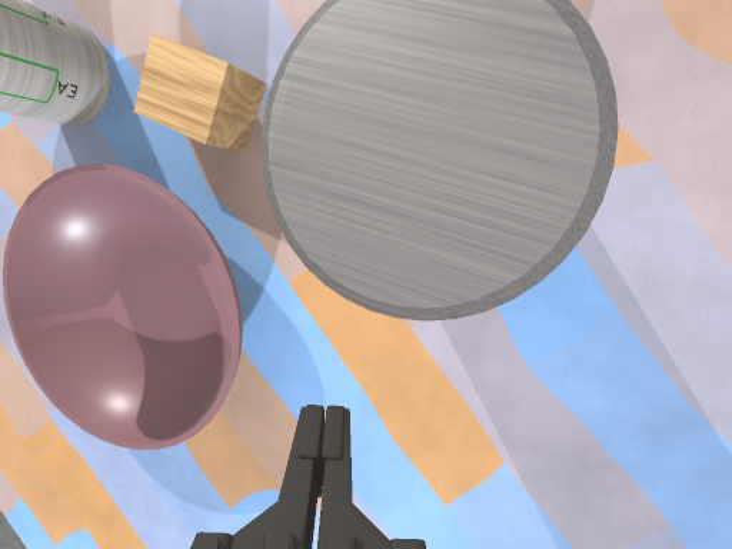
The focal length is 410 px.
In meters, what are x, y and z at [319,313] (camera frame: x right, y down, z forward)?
(-0.025, 0.021, 0.217)

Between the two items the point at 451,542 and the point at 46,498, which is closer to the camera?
the point at 451,542

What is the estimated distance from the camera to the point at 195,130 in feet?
0.600

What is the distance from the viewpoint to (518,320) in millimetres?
190

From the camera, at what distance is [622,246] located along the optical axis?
0.173 m

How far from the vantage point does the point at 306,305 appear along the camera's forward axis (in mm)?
219

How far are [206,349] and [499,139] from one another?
0.208m

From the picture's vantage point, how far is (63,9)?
229 millimetres

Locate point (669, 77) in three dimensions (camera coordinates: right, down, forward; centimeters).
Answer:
(11.7, -7.6, 15.9)

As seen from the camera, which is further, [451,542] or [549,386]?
[451,542]

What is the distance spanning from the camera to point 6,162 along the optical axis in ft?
0.852

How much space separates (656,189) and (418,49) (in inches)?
5.44

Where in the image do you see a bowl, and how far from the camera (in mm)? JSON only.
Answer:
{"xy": [122, 306], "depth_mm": 249}

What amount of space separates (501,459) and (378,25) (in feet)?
0.648

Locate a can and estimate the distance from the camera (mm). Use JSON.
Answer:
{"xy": [439, 149], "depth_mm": 81}

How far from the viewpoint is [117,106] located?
0.230 m

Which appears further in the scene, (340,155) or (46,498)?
(46,498)

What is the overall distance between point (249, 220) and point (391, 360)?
0.344 feet

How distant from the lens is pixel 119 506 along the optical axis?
0.286m

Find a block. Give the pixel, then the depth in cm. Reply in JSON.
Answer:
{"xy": [198, 95], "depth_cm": 17.9}
